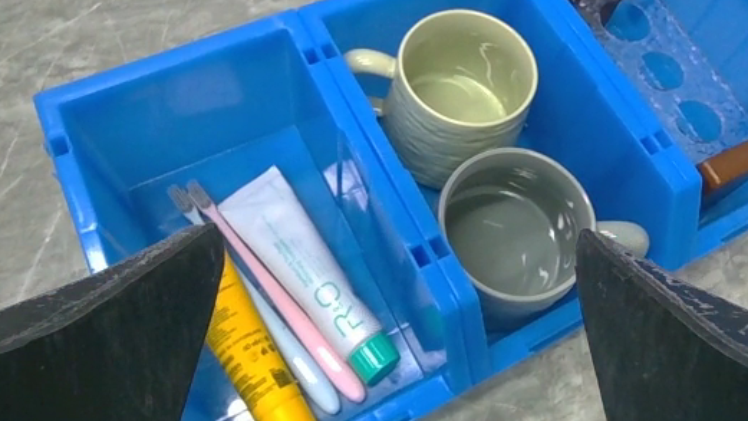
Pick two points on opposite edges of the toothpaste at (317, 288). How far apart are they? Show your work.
Physical span ≈ 15.3 cm
Opposite edges: (245, 185), (380, 378)
Span in the image = √((380 − 245)² + (378 − 185)²) = 236 px
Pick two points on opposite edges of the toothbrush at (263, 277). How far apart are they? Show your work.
Physical span ≈ 18.5 cm
Opposite edges: (188, 183), (361, 399)
Span in the image = √((361 − 188)² + (399 − 183)²) = 277 px
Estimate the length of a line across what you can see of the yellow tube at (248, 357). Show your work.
Physical span ≈ 3.1 cm
Opposite edges: (226, 370), (274, 344)
Span in the image = √((274 − 226)² + (370 − 344)²) = 55 px
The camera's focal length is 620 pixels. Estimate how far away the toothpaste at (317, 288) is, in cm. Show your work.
Distance from the camera = focal length × physical span ÷ span in the image = 620 × 15.3 ÷ 236 = 40.2 cm
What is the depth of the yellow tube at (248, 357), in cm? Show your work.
Distance from the camera = focal length × physical span ÷ span in the image = 620 × 3.1 ÷ 55 = 34.9 cm
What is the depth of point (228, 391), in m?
0.378
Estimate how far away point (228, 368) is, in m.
0.363
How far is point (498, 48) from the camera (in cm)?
42.5
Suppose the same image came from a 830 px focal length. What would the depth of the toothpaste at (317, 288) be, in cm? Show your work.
Distance from the camera = focal length × physical span ÷ span in the image = 830 × 15.3 ÷ 236 = 53.8 cm
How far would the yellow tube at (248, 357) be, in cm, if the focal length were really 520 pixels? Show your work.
Distance from the camera = focal length × physical span ÷ span in the image = 520 × 3.1 ÷ 55 = 29.3 cm
